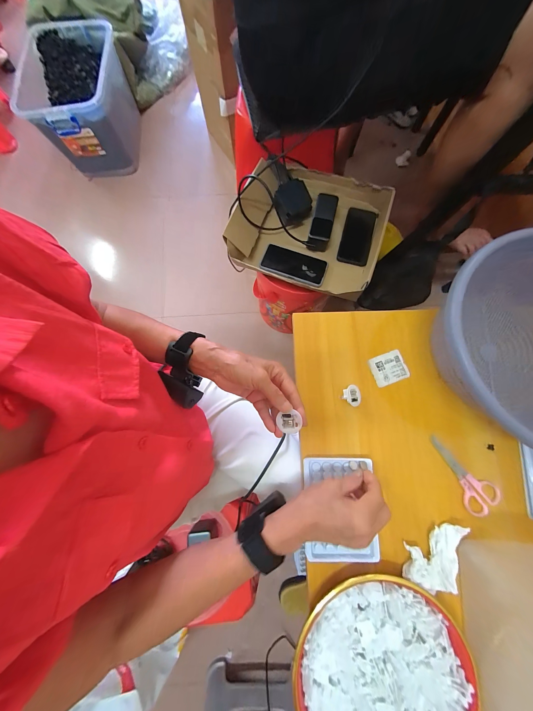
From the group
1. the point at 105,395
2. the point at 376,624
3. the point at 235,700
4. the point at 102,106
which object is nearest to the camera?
the point at 105,395

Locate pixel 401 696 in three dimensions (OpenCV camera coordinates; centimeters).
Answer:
(16.0, 40.3, 26.5)

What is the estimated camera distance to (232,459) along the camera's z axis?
1.269ft

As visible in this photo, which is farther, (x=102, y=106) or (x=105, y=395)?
(x=102, y=106)

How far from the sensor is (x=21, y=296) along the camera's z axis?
168 millimetres

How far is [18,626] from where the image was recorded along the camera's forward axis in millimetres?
128

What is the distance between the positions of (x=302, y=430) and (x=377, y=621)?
24.7 centimetres

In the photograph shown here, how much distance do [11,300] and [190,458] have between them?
9.85 inches

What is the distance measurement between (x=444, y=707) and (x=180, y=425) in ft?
1.522

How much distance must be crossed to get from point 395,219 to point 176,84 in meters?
1.234

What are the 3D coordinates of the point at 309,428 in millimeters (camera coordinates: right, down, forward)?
(71, 120, 366)

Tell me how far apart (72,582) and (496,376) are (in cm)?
58.6

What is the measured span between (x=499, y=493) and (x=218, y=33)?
4.234 ft

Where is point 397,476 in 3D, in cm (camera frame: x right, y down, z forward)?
(21.4, 19.7, 36.6)

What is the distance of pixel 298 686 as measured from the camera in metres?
0.279

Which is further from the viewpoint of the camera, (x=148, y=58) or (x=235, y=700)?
(x=148, y=58)

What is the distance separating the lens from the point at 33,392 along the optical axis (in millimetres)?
138

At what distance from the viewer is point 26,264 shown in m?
0.179

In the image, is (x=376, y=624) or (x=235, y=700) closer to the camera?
(x=376, y=624)

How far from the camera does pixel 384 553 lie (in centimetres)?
32.4

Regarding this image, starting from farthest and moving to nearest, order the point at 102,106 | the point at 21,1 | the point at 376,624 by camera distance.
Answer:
the point at 21,1, the point at 102,106, the point at 376,624

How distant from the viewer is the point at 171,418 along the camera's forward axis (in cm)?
31.1

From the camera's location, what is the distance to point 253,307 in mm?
1217
